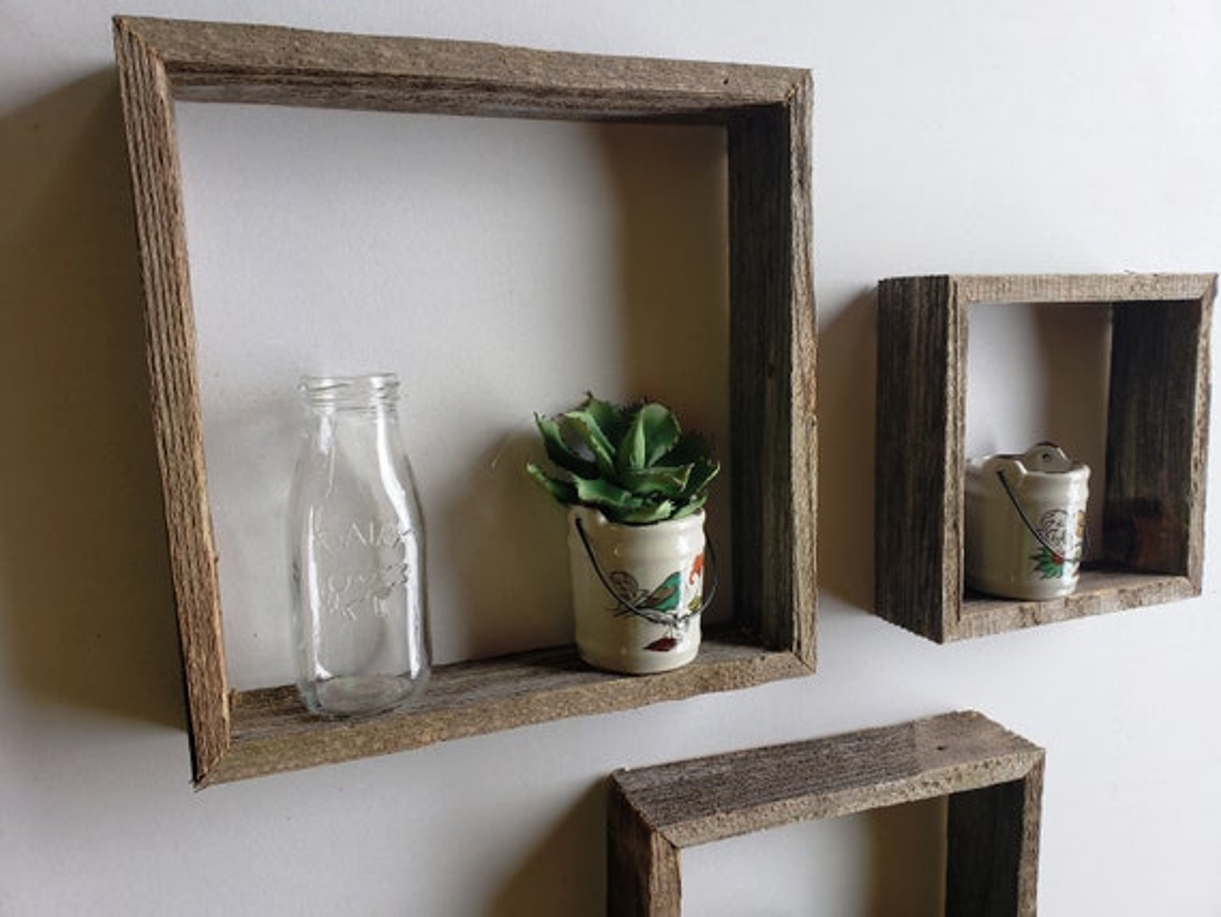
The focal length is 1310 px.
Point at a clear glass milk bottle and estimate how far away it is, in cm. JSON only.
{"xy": [356, 553], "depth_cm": 55.7}
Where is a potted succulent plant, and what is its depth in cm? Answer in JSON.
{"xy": [630, 530], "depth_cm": 55.0}
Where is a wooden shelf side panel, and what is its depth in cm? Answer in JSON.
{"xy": [917, 453], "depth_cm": 62.1}
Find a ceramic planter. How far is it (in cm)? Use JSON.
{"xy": [637, 592], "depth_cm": 55.4}
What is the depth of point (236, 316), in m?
0.540
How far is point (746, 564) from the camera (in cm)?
61.9
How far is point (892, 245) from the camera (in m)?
0.642
